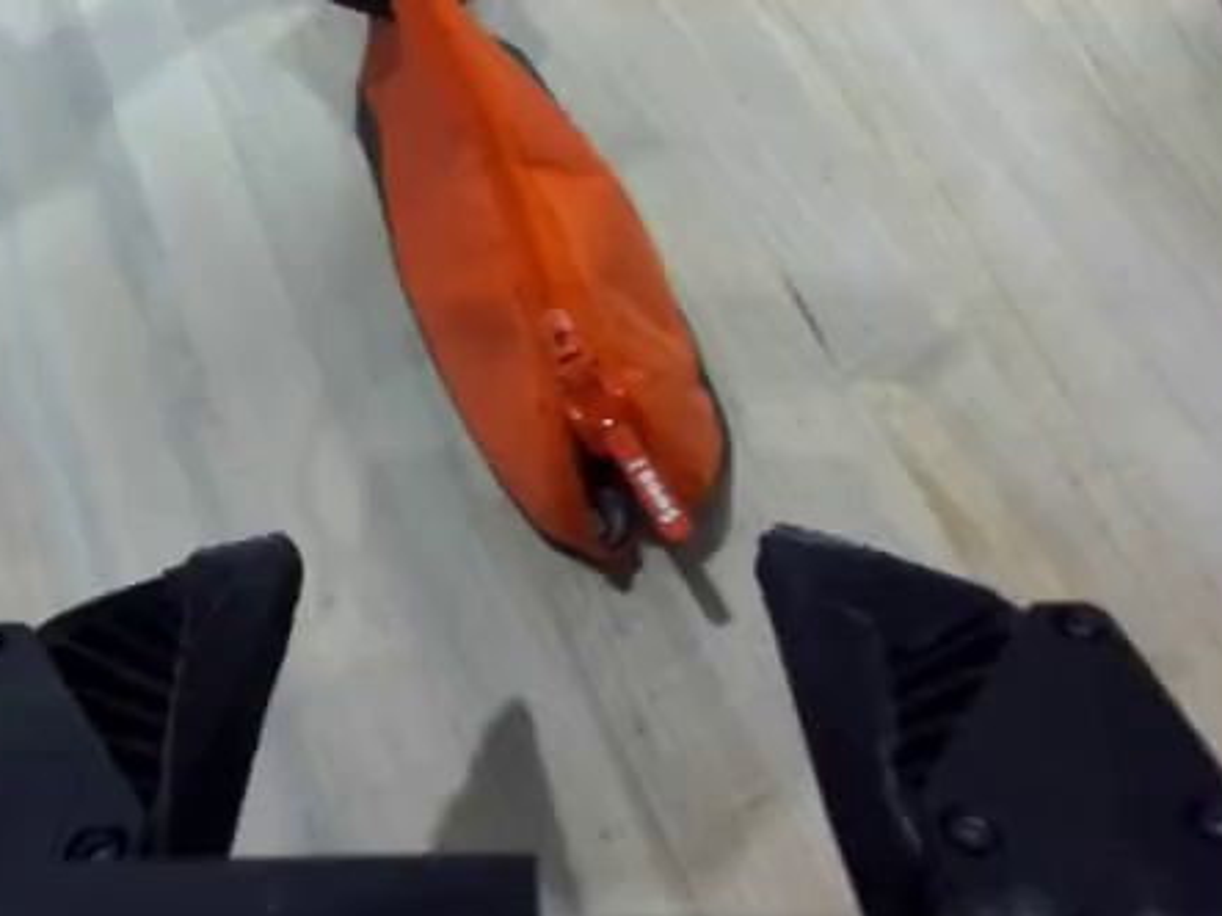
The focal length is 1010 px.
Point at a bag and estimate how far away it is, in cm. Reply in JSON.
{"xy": [525, 257], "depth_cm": 31.0}
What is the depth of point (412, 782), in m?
0.358
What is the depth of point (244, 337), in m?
0.426
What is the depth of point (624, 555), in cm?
36.7
